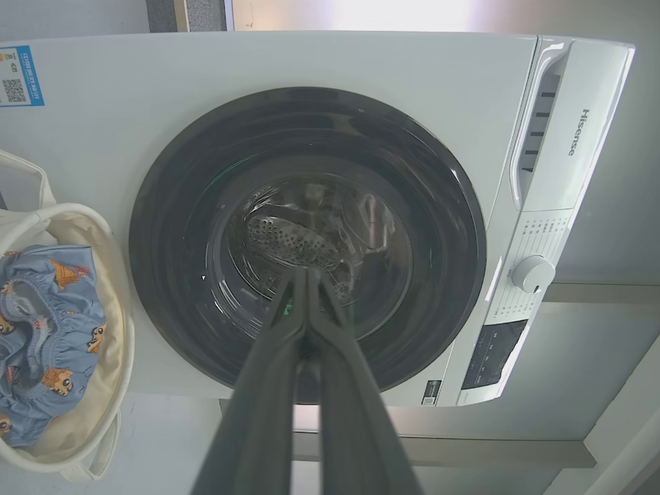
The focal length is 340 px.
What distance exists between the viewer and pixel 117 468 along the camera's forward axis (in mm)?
847

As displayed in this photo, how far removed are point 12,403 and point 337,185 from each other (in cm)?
46.3

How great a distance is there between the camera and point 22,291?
364 millimetres

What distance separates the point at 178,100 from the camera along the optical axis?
1.277ft

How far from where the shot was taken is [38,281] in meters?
0.372

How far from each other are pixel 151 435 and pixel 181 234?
2.956 ft

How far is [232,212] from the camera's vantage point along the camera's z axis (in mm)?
476

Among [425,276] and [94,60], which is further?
[425,276]

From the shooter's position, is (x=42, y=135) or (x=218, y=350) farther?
(x=218, y=350)

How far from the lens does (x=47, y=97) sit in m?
0.384

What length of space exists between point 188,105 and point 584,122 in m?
0.495

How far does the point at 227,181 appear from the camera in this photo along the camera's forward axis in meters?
0.430

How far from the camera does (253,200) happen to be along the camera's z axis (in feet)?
1.565

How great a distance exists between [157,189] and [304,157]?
0.188m

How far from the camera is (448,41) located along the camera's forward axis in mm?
369

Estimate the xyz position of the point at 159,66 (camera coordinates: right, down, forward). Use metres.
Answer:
(-0.198, -0.210, 0.372)

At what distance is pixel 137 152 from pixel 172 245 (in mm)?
127

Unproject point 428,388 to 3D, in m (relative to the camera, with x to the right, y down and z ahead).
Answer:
(0.182, 0.263, 0.644)

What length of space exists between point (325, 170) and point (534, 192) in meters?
0.290

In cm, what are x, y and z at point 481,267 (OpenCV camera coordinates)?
(20.8, 2.7, 47.8)
